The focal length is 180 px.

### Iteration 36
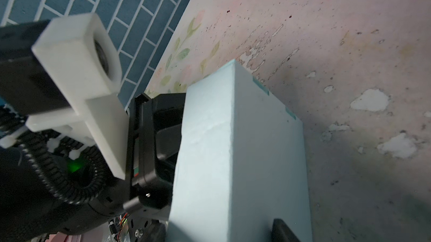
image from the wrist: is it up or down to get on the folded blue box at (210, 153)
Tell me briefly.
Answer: Up.

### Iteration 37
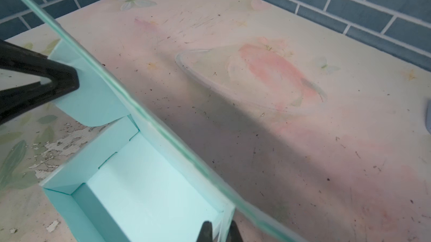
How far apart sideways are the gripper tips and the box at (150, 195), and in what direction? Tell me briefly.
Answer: Probably 7.6 centimeters left.
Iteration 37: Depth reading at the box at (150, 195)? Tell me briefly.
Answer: 21.2 centimeters or so.
